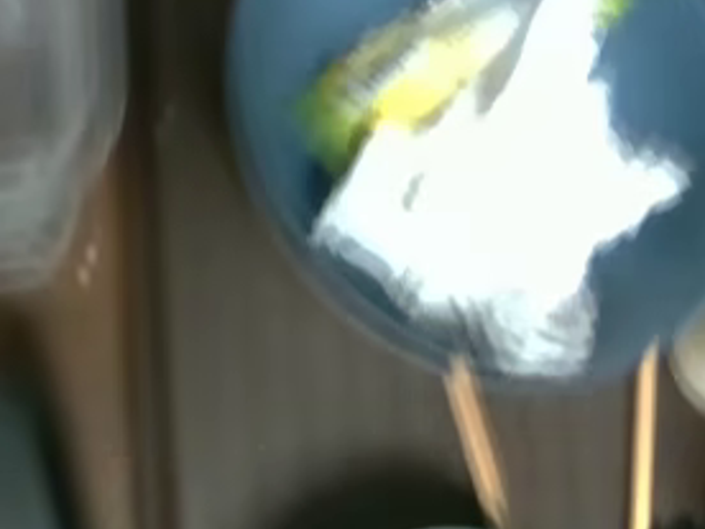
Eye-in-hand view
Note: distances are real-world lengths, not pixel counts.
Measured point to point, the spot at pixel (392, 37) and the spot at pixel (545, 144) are three inches apart.
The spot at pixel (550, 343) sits eleven inches from the camera.
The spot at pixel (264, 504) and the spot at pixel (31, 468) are three inches apart.
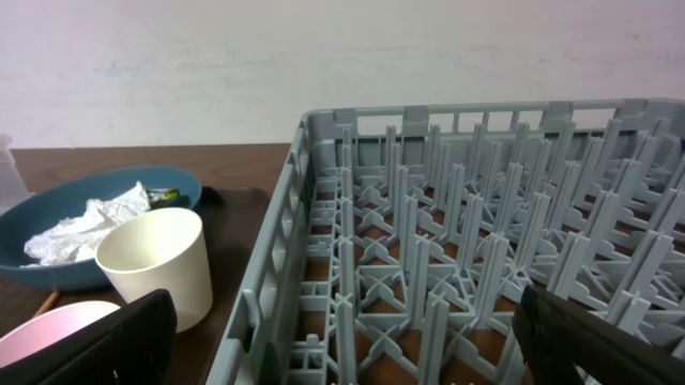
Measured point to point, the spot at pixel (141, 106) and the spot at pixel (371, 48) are sixteen inches apart.
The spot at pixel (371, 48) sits twenty-one inches from the camera.
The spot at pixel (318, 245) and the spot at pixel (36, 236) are eleven inches apart.
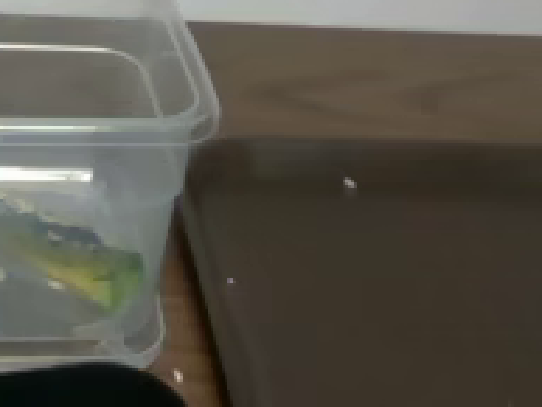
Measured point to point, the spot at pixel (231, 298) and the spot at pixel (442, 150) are seven inches apart.
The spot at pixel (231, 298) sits fifteen inches from the camera.
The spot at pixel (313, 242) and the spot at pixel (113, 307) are five inches apart.
